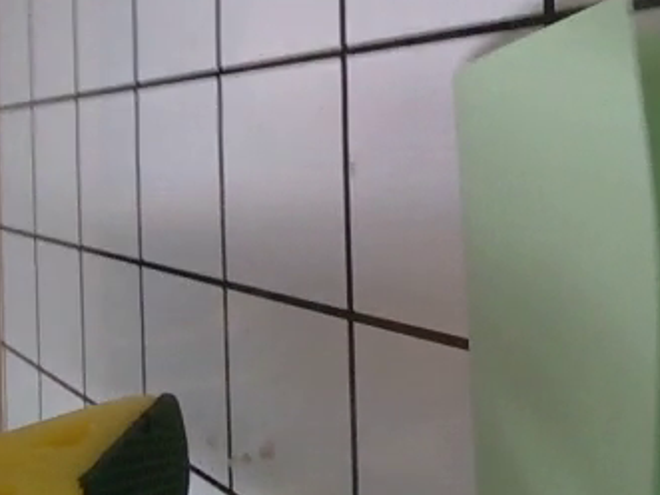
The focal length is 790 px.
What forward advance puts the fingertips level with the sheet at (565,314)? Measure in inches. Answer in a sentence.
The axial distance from the jaws to the sheet at (565,314) is 4.4 inches.
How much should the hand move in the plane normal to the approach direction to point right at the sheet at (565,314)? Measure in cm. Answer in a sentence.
The sideways and vertical offset from the gripper's axis to the sheet at (565,314) is 3.5 centimetres right and 7.1 centimetres down.
